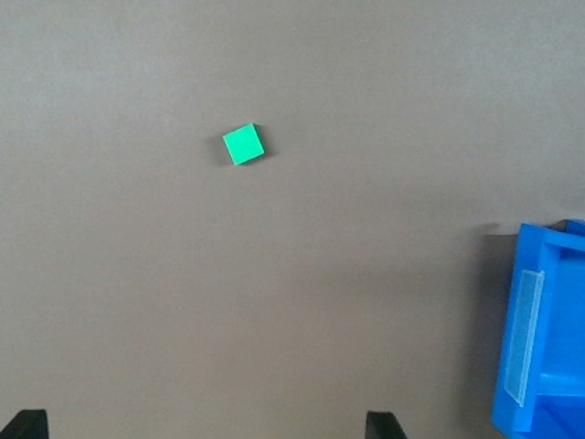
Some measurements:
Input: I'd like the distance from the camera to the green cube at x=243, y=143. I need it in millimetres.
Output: 588
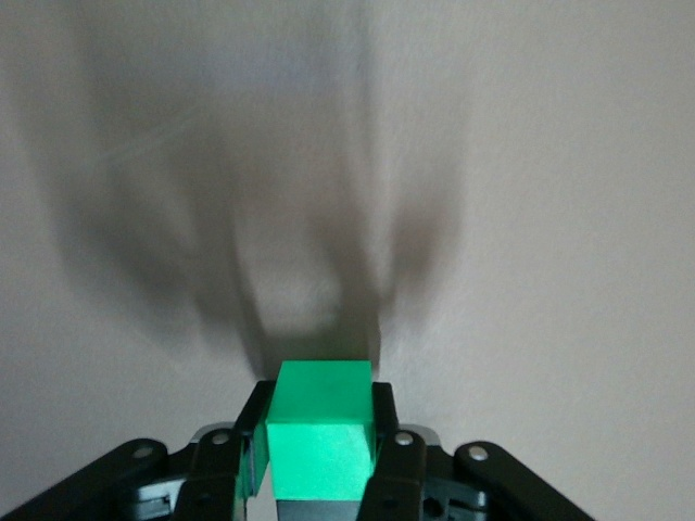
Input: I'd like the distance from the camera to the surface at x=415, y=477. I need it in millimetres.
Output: 95
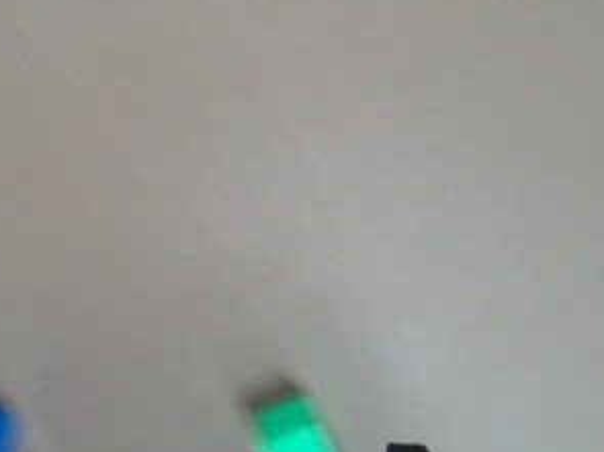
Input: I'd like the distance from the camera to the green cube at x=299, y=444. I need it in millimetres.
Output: 501
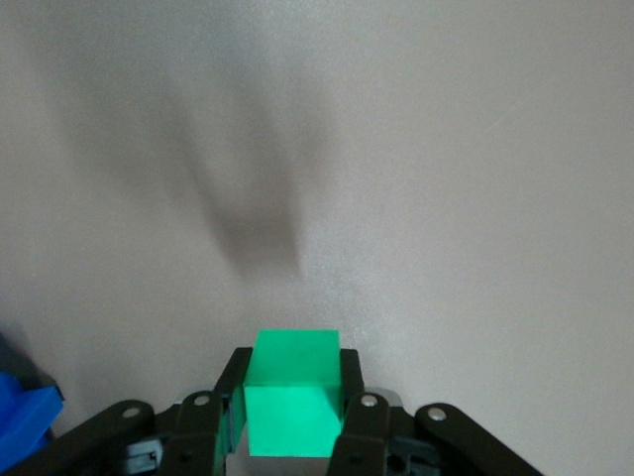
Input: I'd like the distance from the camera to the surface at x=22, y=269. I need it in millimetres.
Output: 227
